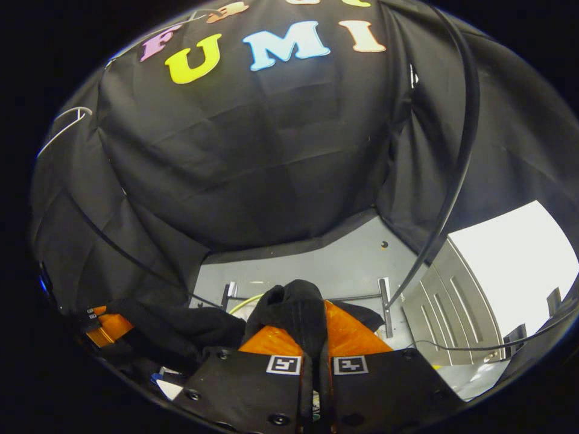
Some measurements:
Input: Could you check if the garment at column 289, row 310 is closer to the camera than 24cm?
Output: yes
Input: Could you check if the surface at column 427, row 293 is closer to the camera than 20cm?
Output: no
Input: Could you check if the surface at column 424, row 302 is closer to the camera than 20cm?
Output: no
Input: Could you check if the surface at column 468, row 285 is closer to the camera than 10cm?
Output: no
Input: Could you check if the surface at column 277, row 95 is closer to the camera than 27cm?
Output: no
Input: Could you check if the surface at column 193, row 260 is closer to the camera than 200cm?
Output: yes
